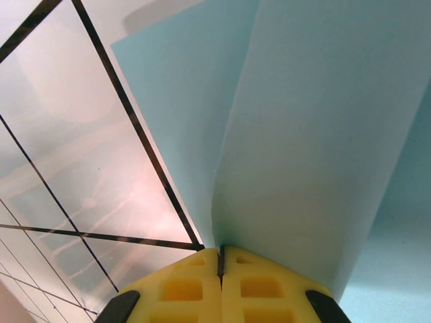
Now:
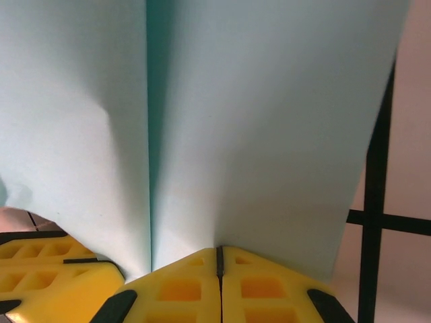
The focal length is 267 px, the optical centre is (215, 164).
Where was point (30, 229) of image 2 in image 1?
[109, 290]
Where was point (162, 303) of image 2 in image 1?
on the gripper
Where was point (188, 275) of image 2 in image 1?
on the gripper
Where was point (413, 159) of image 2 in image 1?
out of view
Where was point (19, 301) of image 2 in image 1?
out of view
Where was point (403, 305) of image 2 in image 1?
out of view
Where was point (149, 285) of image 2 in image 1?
on the gripper
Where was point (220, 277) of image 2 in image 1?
on the gripper
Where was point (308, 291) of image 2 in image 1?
on the gripper
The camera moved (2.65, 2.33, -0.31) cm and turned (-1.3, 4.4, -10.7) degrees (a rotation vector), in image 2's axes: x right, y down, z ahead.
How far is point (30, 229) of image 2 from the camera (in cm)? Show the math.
Match in image 1: (109, 290)
Lens distortion: small
Corrected for the turn = (109, 290) rotated by (1.3, -4.4, 10.7) degrees = (64, 263)
Parallax in x = 64 - 30 = 34 px
Pixels from centre = 64 - 215 = -151 px
Depth = (focal length · move right - pixels from centre · move ahead) / parallax = (267 · 2.65 - (-151) · (-0.31)) / 34 = (707.55 - 46.81) / 34 = 660.74 / 34 = 19.4 cm
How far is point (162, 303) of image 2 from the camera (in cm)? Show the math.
Match in image 1: it moves with the camera, so can't triangulate
Estimated depth ≈ 5.9 cm
